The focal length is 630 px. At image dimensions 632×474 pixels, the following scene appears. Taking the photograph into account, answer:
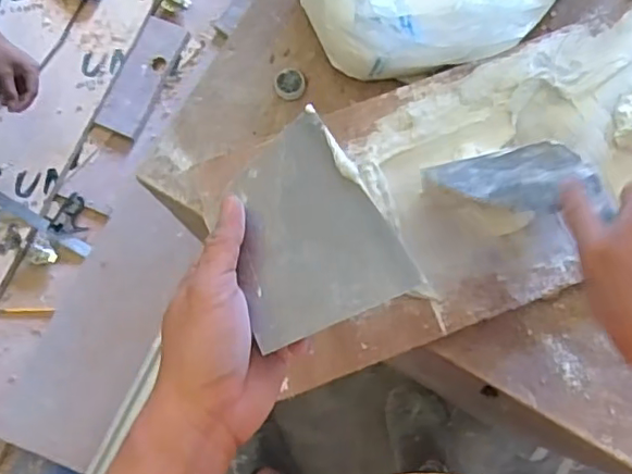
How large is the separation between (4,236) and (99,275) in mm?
234

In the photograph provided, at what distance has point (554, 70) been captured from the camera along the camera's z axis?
1.967 ft

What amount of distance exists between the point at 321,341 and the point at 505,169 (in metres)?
0.216

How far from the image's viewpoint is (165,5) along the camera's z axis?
1.481m

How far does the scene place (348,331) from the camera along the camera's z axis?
1.818ft

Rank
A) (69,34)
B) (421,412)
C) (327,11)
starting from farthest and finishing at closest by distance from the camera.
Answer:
(69,34) → (421,412) → (327,11)

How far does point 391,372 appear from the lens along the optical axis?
1.421m

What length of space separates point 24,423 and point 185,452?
119.8 cm

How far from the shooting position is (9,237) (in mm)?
1397

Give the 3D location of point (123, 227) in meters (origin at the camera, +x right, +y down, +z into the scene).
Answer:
(-0.416, -0.020, 1.366)

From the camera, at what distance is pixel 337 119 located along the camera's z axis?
1.981 ft

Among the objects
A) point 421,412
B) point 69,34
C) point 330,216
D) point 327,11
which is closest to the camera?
point 330,216

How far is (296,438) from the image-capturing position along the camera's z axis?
1.391 m

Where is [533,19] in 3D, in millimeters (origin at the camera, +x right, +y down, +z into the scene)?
(181, -181, 526)

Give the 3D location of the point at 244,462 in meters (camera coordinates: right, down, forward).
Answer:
(-0.149, 0.470, 1.317)

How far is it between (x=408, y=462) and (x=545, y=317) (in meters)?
0.809

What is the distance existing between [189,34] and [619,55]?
111.0cm

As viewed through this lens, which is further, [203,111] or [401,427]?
[401,427]

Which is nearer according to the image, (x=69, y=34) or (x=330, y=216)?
(x=330, y=216)

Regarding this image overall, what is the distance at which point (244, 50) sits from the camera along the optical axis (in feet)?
2.104

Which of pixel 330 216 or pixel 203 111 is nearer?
pixel 330 216

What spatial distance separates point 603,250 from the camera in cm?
38.5

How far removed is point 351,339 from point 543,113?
0.919ft
